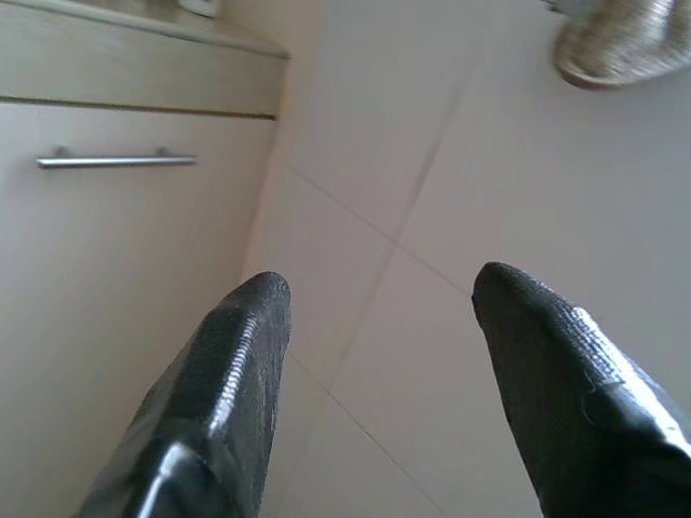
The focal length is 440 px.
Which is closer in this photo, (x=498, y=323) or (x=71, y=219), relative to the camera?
(x=498, y=323)

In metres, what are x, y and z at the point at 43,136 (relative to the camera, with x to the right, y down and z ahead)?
(-0.266, -0.105, 0.385)

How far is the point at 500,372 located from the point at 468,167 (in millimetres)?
340

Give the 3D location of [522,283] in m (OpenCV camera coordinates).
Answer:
(0.035, 0.006, 0.085)

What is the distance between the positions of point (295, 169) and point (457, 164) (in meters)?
0.22

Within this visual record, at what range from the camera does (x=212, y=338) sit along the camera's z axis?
0.07 metres

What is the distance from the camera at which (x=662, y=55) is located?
0.934 feet

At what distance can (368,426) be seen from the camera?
0.54 meters

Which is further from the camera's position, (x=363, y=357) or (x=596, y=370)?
(x=363, y=357)

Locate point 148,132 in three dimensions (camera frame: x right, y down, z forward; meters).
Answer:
(-0.202, -0.126, 0.448)

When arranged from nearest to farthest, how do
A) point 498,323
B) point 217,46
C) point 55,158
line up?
point 498,323, point 55,158, point 217,46

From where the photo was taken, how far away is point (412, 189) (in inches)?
17.54

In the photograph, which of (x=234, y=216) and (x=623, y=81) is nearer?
(x=623, y=81)

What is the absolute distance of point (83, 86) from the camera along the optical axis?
386 mm

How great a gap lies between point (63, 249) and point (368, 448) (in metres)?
0.42

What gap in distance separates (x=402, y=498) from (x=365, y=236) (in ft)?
1.04

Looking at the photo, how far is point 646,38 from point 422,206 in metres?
0.22

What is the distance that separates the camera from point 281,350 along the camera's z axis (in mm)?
91

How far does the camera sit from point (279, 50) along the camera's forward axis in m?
0.51

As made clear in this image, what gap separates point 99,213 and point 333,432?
39.4 centimetres

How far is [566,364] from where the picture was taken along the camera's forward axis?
0.06 m

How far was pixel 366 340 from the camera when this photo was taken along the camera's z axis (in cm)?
52.1

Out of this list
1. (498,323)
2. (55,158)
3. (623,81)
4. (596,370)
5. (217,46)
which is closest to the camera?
(596,370)
